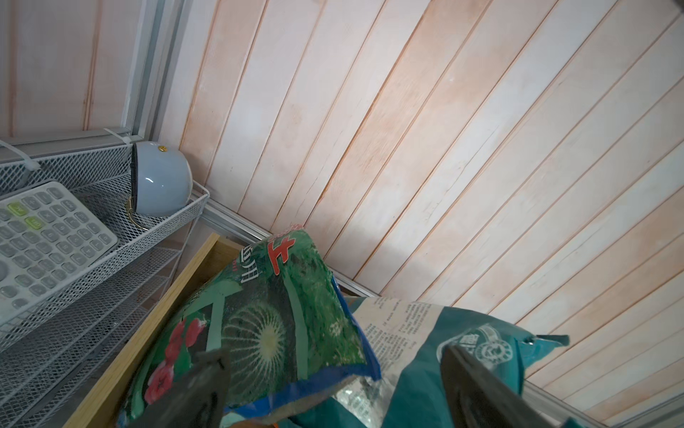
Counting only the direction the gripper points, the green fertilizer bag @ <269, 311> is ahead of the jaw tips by 7.5 centimeters.
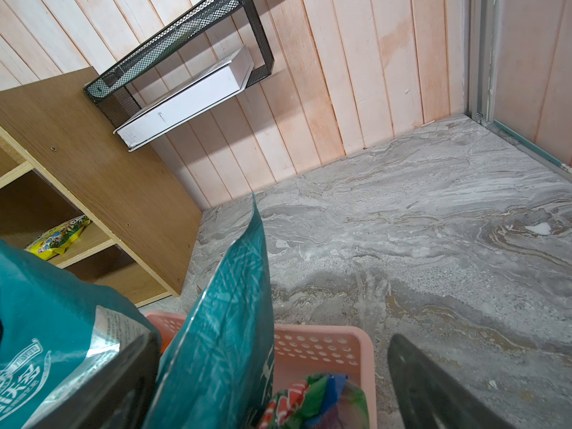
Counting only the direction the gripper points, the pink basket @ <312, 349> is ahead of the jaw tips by 11.7 centimeters.
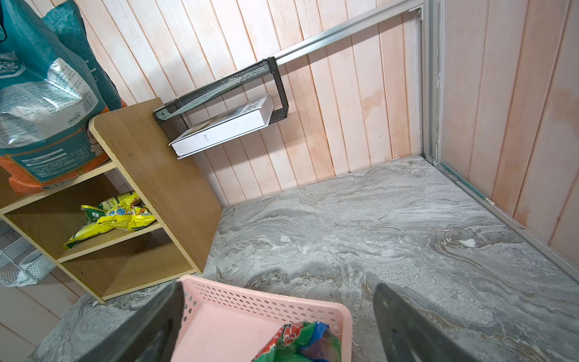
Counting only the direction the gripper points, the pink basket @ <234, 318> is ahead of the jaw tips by 17.3 centimeters.
